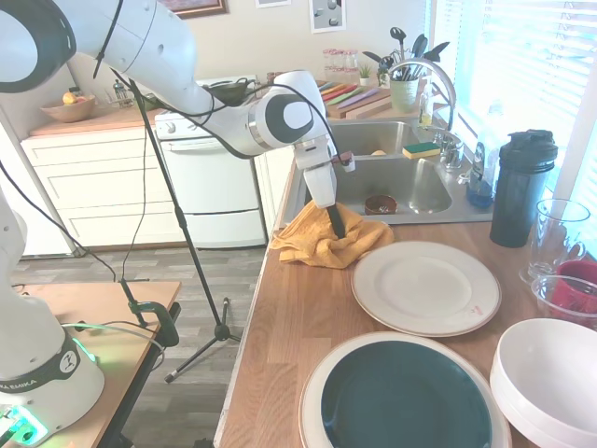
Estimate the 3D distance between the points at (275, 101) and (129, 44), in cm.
24.1
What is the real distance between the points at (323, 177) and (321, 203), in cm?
4.9
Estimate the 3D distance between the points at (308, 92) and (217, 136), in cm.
19.2
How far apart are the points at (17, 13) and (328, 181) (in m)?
0.48
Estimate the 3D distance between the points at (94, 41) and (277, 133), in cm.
28.9
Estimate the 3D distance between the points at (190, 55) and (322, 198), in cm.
32.1
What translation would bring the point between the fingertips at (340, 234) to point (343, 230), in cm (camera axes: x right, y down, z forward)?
0.4, -1.1, -1.5
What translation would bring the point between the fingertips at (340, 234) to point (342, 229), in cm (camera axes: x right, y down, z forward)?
0.2, -1.3, -1.6
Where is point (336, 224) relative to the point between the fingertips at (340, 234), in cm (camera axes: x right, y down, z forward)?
-1.2, -2.3, -2.0
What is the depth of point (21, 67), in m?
0.38
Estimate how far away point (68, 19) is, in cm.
42.3
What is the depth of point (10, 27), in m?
0.36
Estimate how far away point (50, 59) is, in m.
0.40
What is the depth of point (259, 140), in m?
0.66
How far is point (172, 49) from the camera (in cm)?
48.6
